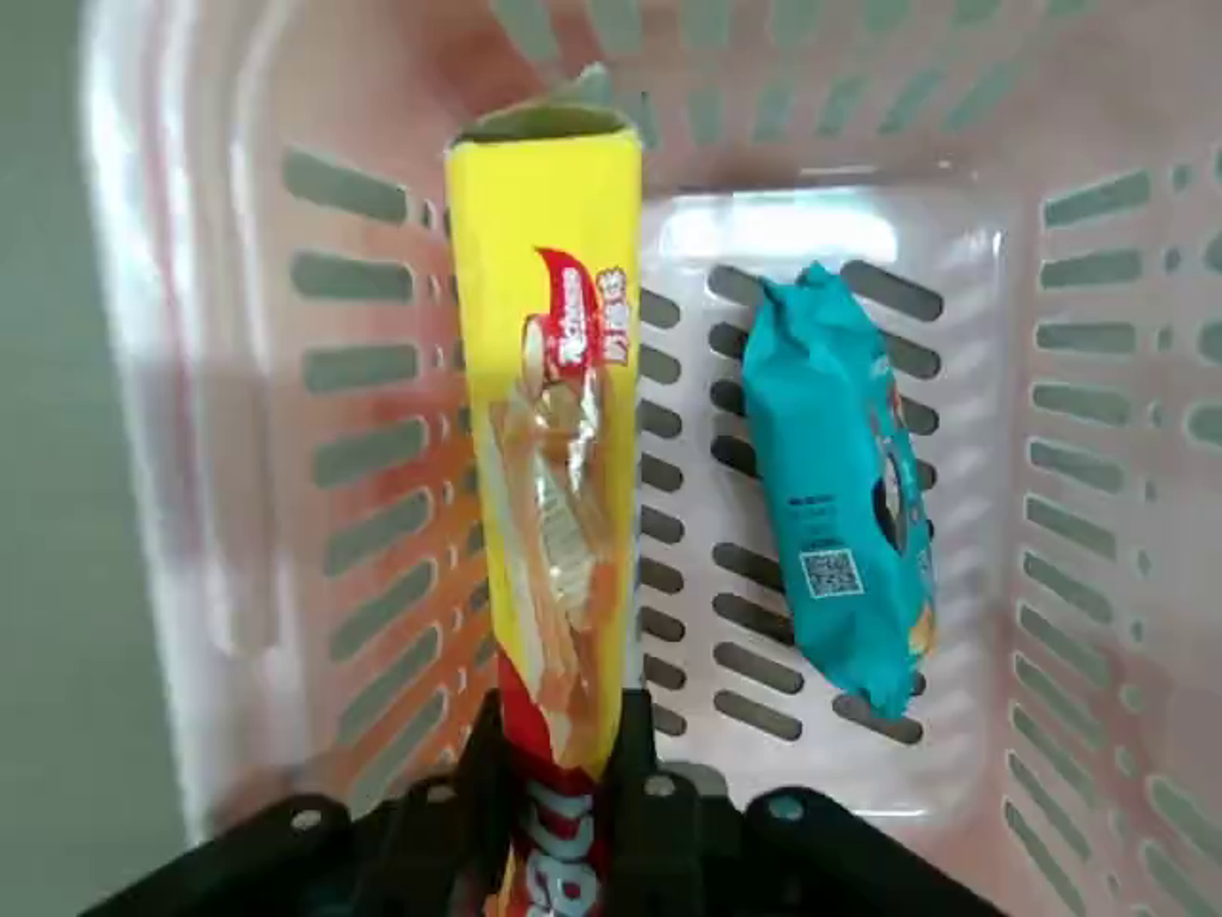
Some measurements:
Q1. Would the teal packet @ (844, 509) have to move leftward in the picture to reach its centre?
A1. yes

Q2. Sweeping the yellow packet @ (550, 497) closer to the teal packet @ (844, 509): fingers go on which side of the yellow packet @ (550, 497), left or right, in the camera view?
A2. left

